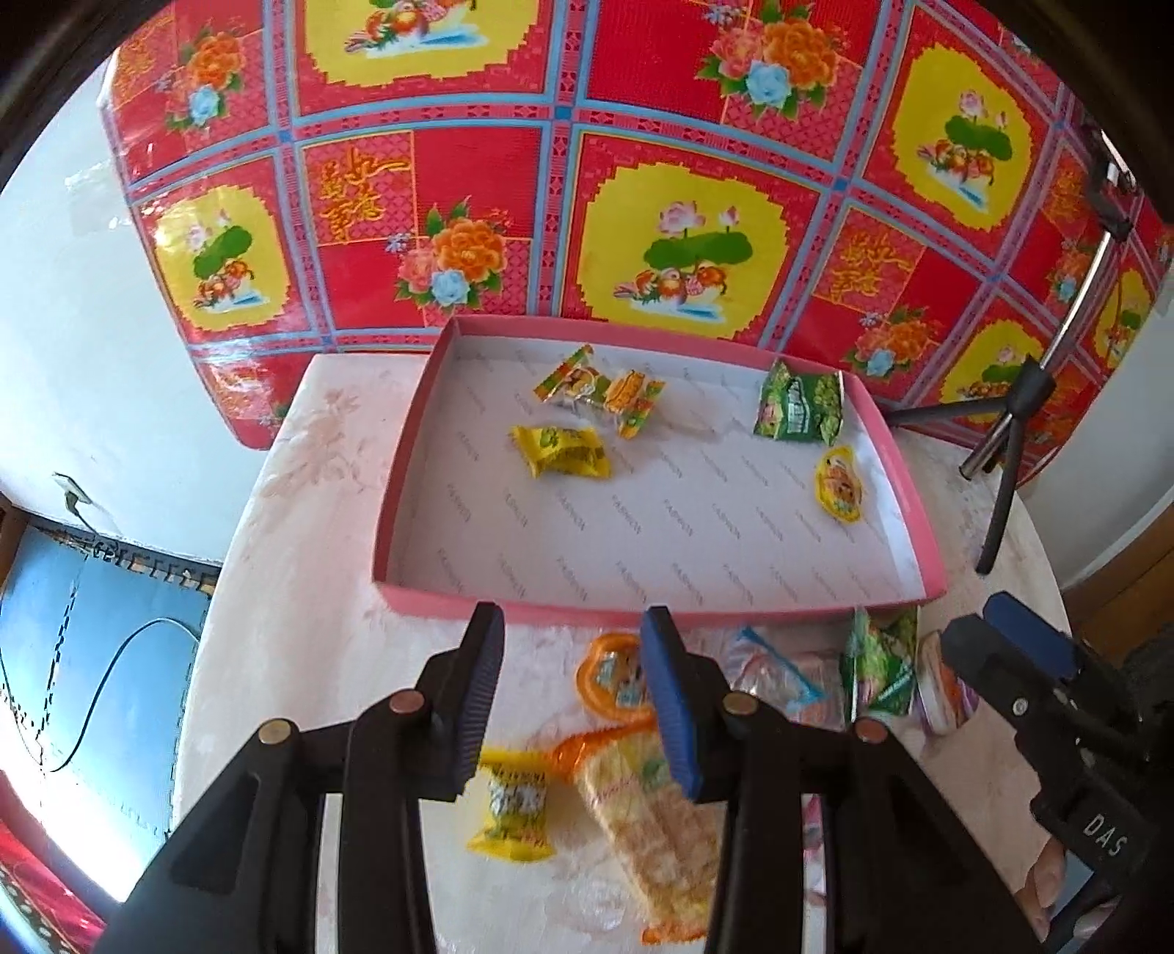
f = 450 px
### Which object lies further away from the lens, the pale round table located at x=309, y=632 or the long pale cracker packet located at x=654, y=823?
pale round table

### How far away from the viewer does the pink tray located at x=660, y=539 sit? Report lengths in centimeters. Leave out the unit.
21.0

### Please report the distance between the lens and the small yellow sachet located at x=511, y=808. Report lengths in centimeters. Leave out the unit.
12.5

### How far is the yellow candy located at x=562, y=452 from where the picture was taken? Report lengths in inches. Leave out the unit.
8.3

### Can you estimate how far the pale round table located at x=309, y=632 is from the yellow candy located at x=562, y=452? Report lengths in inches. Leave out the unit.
5.6

